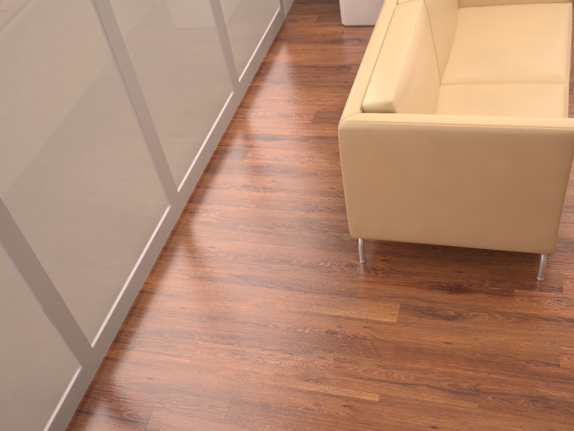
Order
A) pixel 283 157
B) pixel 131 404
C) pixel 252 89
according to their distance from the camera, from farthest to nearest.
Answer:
pixel 252 89
pixel 283 157
pixel 131 404

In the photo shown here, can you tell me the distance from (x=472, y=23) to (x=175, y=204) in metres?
1.86

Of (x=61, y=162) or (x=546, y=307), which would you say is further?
(x=546, y=307)

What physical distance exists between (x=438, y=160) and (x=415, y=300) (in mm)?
668

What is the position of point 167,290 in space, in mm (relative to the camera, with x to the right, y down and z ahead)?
(-579, 365, 3305)

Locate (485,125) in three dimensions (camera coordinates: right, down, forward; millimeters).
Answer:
(719, -324, 2564)

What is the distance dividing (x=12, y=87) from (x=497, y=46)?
2383 mm

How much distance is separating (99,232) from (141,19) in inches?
39.3

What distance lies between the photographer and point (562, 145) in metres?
2.51

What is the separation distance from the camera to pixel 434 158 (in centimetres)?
270

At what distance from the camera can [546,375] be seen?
2.66 m

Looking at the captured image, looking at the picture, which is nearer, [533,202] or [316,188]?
[533,202]

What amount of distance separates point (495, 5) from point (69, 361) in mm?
2940

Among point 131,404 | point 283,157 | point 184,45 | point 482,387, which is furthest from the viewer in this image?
point 283,157

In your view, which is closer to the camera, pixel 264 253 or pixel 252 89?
pixel 264 253

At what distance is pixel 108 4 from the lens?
115 inches

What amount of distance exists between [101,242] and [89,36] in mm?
849

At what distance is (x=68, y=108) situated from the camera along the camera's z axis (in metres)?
2.71

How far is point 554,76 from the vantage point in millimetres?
3362

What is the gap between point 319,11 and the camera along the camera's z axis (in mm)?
5085

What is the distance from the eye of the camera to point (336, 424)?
264 centimetres

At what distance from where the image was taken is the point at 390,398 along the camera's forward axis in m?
2.69

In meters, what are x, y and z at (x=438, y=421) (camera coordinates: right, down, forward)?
(0.58, 0.78, 2.58)
